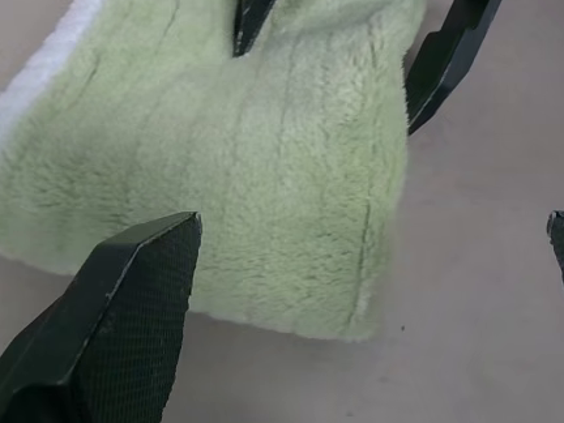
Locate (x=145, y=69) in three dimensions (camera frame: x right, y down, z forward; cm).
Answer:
(-4.2, -4.4, 16.3)

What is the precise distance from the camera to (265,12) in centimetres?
17.7

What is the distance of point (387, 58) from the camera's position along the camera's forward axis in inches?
6.32

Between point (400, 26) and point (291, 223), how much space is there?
0.288ft

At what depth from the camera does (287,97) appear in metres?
0.153

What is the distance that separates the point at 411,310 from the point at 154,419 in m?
0.101

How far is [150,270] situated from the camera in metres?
0.079

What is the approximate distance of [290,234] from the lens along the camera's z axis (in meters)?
0.133

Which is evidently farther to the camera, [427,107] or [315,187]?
[427,107]

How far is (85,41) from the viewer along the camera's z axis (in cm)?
16.4

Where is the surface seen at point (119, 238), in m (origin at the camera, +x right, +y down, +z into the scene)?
(-0.025, 0.004, 0.082)

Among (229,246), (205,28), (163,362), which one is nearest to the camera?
(163,362)

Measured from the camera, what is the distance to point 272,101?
15.1 centimetres

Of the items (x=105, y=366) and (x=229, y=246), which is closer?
(x=105, y=366)

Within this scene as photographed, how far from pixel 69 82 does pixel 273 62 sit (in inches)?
2.43

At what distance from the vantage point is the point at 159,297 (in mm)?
83

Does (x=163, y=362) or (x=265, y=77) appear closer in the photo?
(x=163, y=362)

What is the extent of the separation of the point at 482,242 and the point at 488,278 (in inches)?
0.55

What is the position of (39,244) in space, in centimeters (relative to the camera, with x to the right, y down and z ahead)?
(-5.9, 0.8, 13.2)

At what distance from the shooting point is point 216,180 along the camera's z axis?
133 mm

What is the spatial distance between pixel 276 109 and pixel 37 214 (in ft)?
0.223

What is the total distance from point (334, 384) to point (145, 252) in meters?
0.087

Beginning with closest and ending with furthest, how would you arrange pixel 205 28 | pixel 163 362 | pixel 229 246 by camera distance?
pixel 163 362, pixel 229 246, pixel 205 28
